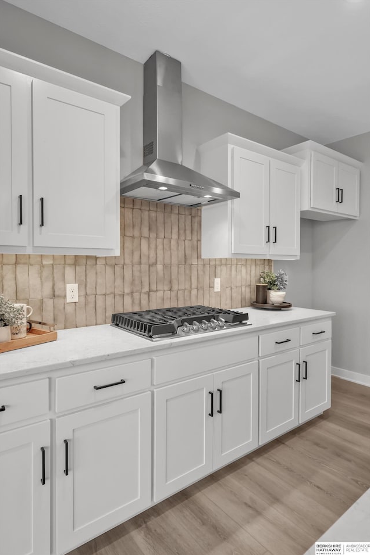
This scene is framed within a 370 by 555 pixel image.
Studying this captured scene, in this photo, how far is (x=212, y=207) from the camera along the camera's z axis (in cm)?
272

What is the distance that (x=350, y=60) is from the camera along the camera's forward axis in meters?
2.45

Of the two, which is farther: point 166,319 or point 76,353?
point 166,319

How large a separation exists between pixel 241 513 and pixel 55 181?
81.0 inches

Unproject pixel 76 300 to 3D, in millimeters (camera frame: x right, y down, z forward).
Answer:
(-703, 147, 2131)

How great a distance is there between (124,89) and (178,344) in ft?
6.12

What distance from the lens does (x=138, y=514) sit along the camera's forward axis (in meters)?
1.72

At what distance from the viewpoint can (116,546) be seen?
1.60 metres

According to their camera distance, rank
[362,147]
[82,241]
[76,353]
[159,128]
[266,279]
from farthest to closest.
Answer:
[362,147] > [266,279] > [159,128] > [82,241] > [76,353]

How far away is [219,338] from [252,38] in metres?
2.00

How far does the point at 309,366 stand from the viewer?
2.69 m

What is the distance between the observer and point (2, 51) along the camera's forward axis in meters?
1.52

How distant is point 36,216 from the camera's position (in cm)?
167

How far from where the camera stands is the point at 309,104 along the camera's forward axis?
10.2ft

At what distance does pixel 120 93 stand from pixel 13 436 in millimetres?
1794

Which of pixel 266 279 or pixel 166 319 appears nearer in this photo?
pixel 166 319

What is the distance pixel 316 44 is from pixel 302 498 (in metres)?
2.95

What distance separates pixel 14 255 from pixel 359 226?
11.8 ft

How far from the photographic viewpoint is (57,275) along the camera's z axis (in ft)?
6.73

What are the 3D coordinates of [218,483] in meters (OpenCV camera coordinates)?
(0.21, 1.29, 2.06)

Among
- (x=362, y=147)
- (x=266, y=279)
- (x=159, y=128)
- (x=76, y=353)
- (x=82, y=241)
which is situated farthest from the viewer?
(x=362, y=147)

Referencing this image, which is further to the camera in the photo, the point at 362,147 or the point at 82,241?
the point at 362,147

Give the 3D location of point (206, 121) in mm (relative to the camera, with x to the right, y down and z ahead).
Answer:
(184, -1357, 2863)
